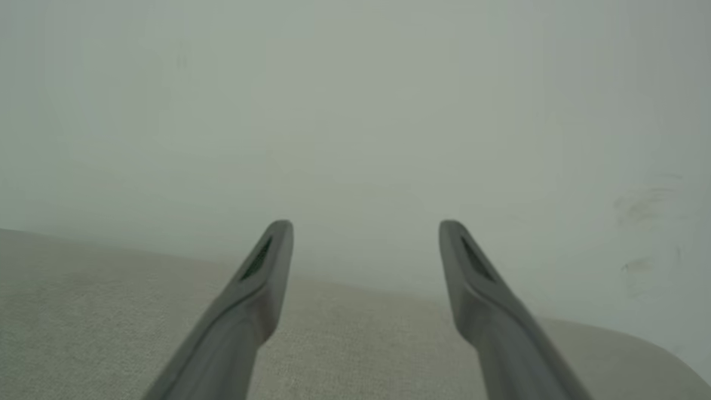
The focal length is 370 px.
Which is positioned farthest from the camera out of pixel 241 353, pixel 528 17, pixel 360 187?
pixel 360 187

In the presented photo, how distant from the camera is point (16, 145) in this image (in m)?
0.739

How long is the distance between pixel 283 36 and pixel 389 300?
1.362ft

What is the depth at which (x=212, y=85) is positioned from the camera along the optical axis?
24.00 inches

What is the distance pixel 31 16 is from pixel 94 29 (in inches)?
5.44

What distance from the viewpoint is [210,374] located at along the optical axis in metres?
0.066

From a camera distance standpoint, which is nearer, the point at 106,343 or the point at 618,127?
the point at 106,343

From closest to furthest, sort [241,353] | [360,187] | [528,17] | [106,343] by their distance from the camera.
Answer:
1. [241,353]
2. [106,343]
3. [528,17]
4. [360,187]

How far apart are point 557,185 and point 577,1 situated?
246 mm

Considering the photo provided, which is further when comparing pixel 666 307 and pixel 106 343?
pixel 666 307

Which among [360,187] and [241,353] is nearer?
[241,353]

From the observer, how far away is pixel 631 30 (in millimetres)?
468

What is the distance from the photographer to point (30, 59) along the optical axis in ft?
2.199

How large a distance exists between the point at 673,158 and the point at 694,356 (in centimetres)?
34.3

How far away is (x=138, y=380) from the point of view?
291 millimetres

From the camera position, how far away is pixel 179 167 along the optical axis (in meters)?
0.665

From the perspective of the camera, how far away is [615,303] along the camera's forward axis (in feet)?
1.894

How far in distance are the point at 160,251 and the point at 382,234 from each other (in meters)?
0.445

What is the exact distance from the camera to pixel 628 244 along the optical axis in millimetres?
547

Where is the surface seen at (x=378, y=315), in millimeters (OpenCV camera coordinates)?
(25, 128, 413)

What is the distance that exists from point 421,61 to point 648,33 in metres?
0.292

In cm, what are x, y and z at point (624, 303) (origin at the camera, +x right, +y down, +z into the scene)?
(43.1, 16.6, 57.5)

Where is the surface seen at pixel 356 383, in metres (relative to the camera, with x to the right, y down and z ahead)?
(0.000, 0.155, 0.309)
